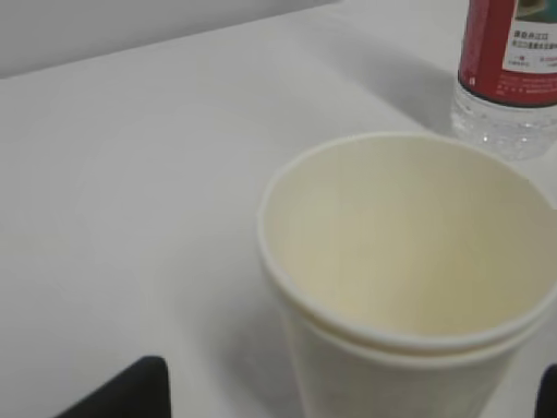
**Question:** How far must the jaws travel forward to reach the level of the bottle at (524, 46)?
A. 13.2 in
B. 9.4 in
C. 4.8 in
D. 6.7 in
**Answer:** D.

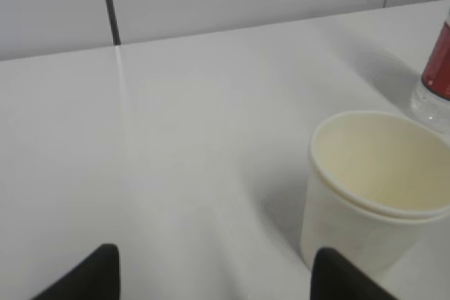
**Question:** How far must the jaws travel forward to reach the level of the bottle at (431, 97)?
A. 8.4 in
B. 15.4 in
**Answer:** A.

